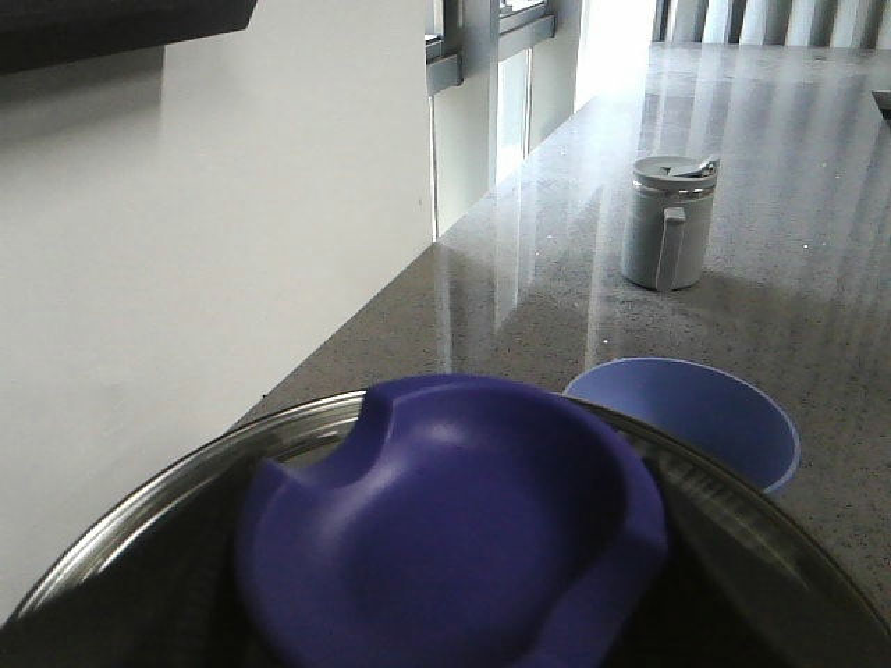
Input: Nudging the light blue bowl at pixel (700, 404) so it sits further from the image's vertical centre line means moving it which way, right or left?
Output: Right
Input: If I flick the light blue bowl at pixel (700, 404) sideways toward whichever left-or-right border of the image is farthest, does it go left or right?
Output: Left
